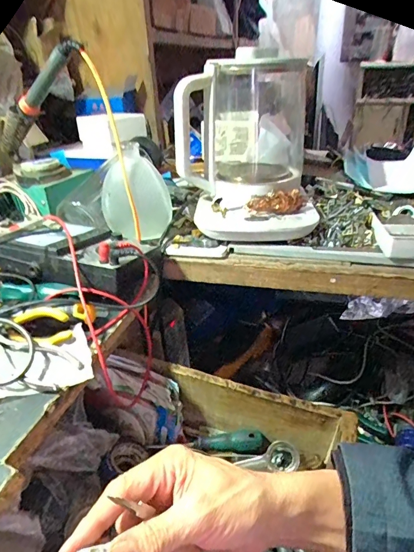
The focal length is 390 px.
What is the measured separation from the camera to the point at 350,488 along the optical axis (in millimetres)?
297

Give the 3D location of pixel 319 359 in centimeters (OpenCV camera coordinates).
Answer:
(22.2, 16.4, 77.1)

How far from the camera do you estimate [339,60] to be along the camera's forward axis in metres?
1.888

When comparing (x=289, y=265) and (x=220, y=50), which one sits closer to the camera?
(x=289, y=265)

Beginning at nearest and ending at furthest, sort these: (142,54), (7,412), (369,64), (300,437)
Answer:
(7,412) → (300,437) → (142,54) → (369,64)

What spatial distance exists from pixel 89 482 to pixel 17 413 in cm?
15.3

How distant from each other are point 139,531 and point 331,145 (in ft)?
7.054

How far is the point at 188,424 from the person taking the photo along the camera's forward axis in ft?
1.673

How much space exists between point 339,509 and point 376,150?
0.563 meters

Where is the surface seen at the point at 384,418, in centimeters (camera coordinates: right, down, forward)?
(32.1, 25.7, 70.5)

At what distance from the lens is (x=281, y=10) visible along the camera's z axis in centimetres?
208.6

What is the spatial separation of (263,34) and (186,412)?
2.437 meters

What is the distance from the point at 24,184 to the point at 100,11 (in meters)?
0.548

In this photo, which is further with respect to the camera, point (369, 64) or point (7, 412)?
point (369, 64)

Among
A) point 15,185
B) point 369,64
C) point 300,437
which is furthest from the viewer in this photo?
point 369,64

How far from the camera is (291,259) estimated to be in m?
0.488

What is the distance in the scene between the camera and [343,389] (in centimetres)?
74.5

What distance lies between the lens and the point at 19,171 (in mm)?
588

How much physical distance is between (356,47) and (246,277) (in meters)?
1.707

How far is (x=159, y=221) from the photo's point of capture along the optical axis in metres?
0.549

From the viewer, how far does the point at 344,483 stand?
302 millimetres

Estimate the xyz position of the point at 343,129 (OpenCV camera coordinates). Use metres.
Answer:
(0.724, -0.777, 2.080)

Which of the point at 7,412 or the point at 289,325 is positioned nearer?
the point at 7,412
